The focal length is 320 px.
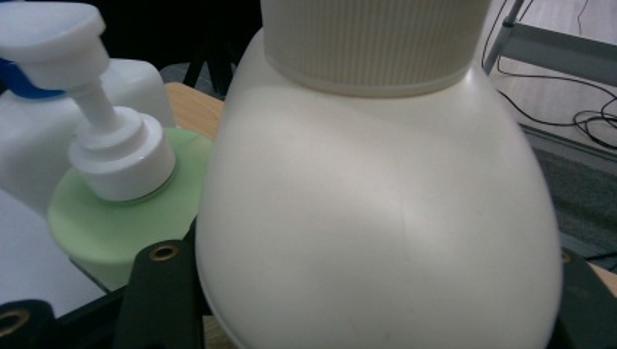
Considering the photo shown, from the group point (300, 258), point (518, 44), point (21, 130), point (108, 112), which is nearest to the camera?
point (300, 258)

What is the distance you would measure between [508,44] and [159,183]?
5.235ft

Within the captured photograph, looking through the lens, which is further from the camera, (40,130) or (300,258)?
(40,130)

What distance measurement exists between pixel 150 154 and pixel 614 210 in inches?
61.25

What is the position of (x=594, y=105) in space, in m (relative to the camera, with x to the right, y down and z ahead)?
(1.398, -0.335, 1.533)

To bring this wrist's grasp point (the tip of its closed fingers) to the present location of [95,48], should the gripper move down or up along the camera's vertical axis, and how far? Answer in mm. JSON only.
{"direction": "up", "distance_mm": 47}

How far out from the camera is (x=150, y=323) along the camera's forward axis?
60 mm

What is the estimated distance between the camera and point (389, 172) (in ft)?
0.198

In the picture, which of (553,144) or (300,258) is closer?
(300,258)

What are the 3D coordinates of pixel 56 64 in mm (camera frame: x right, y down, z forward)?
(-76, -33, 95)

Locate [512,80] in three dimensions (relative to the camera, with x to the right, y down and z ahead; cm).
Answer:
(109.0, -49.7, 166.9)

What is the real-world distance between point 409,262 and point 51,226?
144 millimetres

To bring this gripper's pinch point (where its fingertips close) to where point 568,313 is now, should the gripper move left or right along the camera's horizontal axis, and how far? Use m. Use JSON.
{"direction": "right", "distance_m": 0.044}

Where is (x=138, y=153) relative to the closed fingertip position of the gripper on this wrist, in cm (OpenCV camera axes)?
(-7.3, -1.4, 0.8)

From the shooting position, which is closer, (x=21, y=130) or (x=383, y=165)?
(x=383, y=165)

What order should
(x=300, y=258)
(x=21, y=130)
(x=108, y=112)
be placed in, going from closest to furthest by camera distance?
(x=300, y=258)
(x=108, y=112)
(x=21, y=130)

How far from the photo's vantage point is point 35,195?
0.517 ft

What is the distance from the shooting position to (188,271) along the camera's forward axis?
0.074 metres

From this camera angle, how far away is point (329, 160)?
0.062m

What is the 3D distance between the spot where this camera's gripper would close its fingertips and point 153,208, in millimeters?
75

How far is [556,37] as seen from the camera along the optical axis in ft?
4.064

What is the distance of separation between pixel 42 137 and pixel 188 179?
0.240 ft

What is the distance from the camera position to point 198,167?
0.483 feet

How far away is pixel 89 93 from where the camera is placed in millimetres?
106

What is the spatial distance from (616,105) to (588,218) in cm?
82.7

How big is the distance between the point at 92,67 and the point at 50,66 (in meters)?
0.011

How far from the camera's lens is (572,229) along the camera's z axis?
108.9 cm
